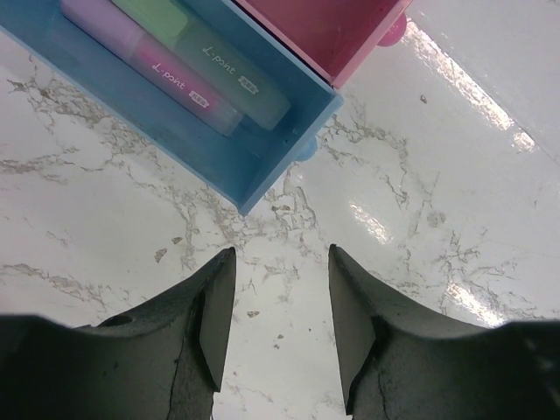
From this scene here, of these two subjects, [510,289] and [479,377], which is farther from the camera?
[510,289]

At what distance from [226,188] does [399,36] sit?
137 millimetres

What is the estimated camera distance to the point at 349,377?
0.100 m

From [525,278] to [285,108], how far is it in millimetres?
224

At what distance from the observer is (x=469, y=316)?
0.917 feet

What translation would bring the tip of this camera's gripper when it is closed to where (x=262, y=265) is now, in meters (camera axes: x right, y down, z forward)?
(-0.016, 0.025, 0.124)

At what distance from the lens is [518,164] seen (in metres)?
0.228

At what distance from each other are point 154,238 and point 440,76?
23.3 cm

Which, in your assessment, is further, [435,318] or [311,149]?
[311,149]

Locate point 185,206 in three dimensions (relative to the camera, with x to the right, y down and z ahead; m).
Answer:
(-0.074, -0.003, 0.258)

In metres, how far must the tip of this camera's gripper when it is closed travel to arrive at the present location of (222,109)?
0.104

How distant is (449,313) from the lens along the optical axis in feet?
0.919

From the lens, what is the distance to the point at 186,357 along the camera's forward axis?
3.01 inches

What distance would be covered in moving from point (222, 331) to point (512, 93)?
0.220m

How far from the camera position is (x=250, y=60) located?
0.643ft

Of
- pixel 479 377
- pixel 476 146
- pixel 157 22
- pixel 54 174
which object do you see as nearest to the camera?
pixel 479 377

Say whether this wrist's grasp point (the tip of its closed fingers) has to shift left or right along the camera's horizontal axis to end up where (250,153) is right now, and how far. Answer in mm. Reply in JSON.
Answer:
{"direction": "left", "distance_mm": 21}

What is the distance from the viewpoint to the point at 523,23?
19.6 centimetres

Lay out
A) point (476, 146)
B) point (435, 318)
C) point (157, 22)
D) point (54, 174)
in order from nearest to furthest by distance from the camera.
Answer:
point (435, 318) → point (157, 22) → point (476, 146) → point (54, 174)

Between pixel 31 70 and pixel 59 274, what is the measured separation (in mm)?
164

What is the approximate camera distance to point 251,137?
0.228 meters

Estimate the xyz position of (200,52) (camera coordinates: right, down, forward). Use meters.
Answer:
(-0.048, -0.090, 0.194)

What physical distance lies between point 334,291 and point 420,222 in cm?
14.7

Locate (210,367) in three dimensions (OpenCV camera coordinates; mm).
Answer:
(-22, 45, 99)

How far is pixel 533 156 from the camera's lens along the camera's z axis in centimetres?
22.5

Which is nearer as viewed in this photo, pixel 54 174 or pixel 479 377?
pixel 479 377

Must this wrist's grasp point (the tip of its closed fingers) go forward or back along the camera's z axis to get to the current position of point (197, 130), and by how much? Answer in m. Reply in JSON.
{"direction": "forward", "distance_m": 0.050}
